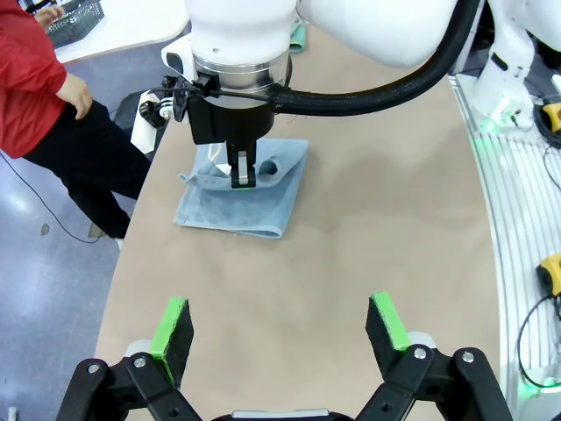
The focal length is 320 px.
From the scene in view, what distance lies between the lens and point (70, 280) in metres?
1.432

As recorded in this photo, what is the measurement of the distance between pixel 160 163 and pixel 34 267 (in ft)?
5.224

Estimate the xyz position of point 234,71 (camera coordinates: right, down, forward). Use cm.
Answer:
(-3.6, -11.7, 23.6)

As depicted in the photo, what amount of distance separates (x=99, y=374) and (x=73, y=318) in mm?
1671

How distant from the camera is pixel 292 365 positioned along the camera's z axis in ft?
1.249

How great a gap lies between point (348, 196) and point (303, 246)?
0.360 ft

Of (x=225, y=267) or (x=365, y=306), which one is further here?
(x=225, y=267)

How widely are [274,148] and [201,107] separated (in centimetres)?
25.5

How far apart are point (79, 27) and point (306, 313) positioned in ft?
4.128

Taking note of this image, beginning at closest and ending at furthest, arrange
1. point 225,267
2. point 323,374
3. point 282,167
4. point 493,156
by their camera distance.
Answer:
1. point 323,374
2. point 225,267
3. point 282,167
4. point 493,156

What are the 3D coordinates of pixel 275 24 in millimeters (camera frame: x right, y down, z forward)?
(-3, -143, 208)

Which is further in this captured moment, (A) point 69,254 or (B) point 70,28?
(A) point 69,254

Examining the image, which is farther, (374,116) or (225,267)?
(374,116)

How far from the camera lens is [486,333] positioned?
0.367 meters

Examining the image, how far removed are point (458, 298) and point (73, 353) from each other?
164.2 centimetres

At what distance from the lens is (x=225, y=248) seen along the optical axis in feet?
1.530

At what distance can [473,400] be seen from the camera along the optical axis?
0.230ft

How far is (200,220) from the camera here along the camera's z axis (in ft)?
1.612

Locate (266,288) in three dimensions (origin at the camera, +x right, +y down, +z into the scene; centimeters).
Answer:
(-1.8, 9.9, 43.2)

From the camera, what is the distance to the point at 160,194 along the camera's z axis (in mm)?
524

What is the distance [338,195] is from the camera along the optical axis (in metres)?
0.493

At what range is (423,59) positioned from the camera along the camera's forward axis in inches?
8.46

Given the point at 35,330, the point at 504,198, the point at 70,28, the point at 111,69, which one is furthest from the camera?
the point at 111,69
